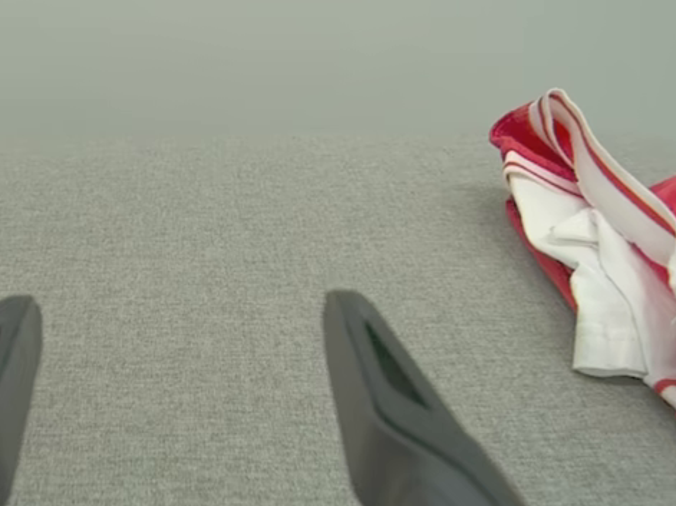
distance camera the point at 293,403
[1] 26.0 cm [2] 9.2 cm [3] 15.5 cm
1
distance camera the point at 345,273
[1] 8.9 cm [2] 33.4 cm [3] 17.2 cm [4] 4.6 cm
2
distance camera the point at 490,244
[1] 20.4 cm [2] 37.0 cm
2
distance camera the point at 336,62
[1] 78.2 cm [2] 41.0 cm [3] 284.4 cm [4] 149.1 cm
1
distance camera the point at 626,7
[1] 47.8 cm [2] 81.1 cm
2
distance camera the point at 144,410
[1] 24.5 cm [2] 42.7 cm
1
